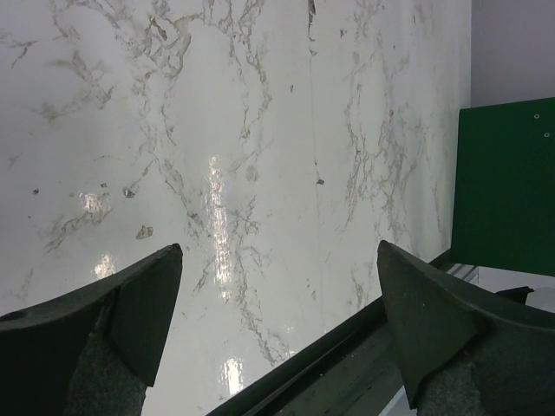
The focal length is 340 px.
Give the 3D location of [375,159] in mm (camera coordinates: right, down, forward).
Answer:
(110, -59, 401)

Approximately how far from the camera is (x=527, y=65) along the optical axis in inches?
25.52

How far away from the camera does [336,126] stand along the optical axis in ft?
1.111

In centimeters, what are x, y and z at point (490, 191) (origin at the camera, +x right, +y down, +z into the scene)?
(36.1, -3.2, 58.5)

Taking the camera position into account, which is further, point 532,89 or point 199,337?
point 532,89

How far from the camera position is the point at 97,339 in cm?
8.2

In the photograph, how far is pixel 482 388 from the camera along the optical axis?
7.1cm

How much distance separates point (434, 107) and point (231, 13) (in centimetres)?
39.9

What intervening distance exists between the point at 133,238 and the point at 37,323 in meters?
0.136

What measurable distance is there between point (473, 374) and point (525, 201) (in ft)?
1.959

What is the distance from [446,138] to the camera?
1.893 feet

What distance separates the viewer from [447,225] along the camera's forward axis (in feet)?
1.985

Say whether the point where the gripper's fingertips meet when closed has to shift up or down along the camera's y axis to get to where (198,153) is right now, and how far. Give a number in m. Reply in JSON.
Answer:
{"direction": "up", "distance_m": 0.055}

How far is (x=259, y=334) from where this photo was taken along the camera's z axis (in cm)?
27.7

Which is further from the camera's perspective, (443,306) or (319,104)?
(319,104)

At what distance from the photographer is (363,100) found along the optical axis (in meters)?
0.374

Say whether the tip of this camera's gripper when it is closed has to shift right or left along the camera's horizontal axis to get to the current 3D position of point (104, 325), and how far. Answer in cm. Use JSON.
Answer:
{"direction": "left", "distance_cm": 4.4}

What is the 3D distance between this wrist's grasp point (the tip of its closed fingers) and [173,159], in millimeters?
105

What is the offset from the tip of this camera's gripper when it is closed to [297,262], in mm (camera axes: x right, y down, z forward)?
(15, 29, 157)

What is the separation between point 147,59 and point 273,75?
10.6 centimetres

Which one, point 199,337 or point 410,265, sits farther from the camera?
point 199,337

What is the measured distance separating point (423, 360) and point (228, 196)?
175mm

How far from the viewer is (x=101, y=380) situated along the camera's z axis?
3.31 inches

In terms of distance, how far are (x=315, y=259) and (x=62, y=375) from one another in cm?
26.7

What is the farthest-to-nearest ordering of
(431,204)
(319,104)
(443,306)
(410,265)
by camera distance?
1. (431,204)
2. (319,104)
3. (410,265)
4. (443,306)

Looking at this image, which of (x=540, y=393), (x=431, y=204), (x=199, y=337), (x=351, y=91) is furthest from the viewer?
(x=431, y=204)

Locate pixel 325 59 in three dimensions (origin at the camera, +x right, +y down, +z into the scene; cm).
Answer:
(4.1, -14.2, 32.1)
